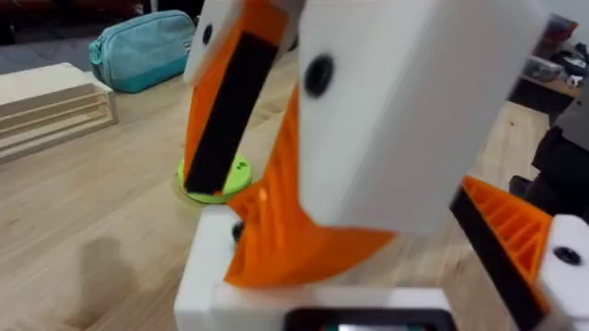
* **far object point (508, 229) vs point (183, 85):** Point (183, 85)
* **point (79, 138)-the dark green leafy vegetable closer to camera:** Can't see any dark green leafy vegetable
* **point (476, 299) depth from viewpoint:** 342mm
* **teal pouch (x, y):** (143, 51)
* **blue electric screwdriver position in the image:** No blue electric screwdriver in this image
